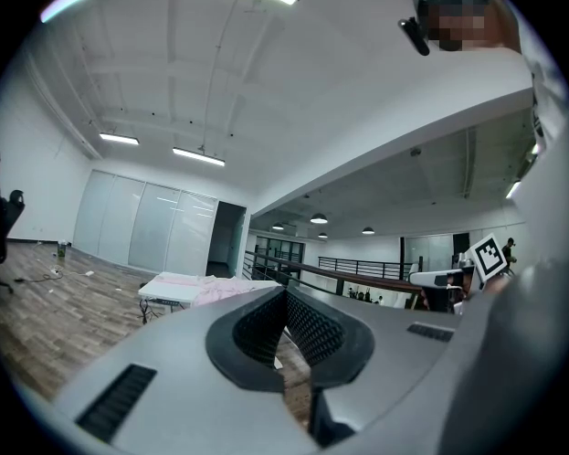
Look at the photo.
Depth estimate for the point at 202,213, please. Answer in feet. Reply in plain English. -> The estimated depth of the point at 202,213 from the camera is 11.7 feet.
Depth estimate for the point at 264,104, please. Answer in feet. Reply in plain English. -> The estimated depth of the point at 264,104 from the camera is 7.0 feet.
Depth estimate for the point at 303,176, please. Answer in feet. Reply in plain English. -> The estimated depth of the point at 303,176 from the camera is 6.8 feet.
Depth estimate for the point at 188,176, please. Answer in feet. Reply in plain English. -> The estimated depth of the point at 188,176 from the camera is 11.1 feet.
Depth estimate for the point at 177,223, please. Answer in feet. Reply in plain English. -> The estimated depth of the point at 177,223 from the camera is 10.5 feet.
